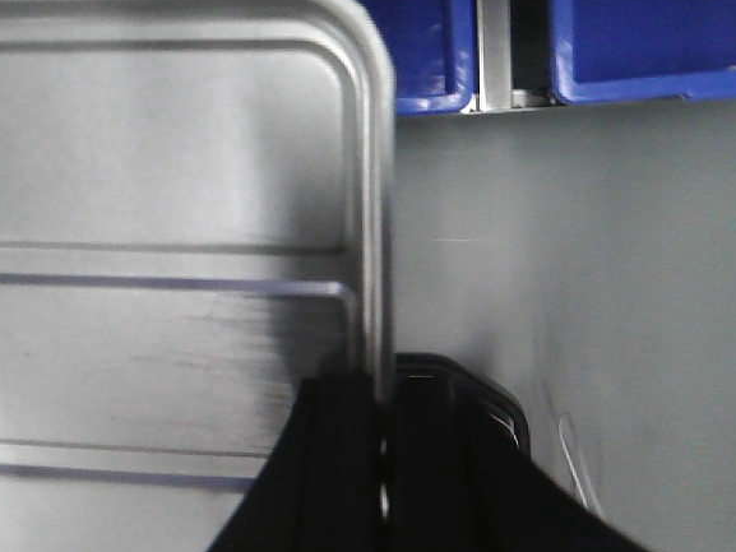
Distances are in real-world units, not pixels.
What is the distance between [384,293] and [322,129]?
0.04 m

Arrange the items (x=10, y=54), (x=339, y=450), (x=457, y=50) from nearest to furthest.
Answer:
(x=339, y=450) < (x=10, y=54) < (x=457, y=50)

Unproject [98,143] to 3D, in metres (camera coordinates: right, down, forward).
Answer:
(-0.055, -0.027, 0.130)

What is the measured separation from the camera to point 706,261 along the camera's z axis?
3.085ft

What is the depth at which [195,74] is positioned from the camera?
0.12m

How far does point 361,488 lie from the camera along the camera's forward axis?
0.09 metres

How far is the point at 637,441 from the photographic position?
969 mm

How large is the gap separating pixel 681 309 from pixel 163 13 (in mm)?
979

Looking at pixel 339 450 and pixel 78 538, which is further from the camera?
pixel 78 538

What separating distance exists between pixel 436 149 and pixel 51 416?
3.037ft

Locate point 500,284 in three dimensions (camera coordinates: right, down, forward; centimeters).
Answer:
(21.2, 1.4, 100.6)

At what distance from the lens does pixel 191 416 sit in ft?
0.47

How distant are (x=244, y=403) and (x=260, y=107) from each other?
6.5cm

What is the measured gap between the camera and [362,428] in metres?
0.10

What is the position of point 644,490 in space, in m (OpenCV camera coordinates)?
(0.429, 0.332, 0.993)

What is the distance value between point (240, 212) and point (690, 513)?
1063mm

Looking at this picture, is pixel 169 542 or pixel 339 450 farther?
pixel 169 542

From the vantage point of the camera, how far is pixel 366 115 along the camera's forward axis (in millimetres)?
125

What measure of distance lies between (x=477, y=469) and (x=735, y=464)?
1039 millimetres

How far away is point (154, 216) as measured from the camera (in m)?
0.13

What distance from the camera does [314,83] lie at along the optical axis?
0.408 ft

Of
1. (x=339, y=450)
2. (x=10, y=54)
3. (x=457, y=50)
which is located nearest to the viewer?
(x=339, y=450)

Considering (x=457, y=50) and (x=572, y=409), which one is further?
(x=572, y=409)
